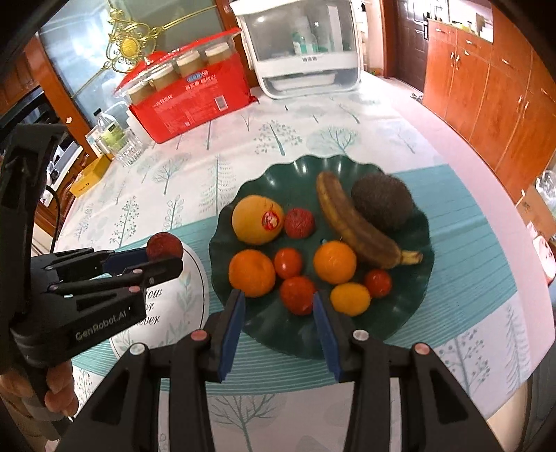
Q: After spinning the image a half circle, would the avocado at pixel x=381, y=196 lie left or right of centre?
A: left
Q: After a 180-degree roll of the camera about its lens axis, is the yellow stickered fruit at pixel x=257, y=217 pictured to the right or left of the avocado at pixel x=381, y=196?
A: right
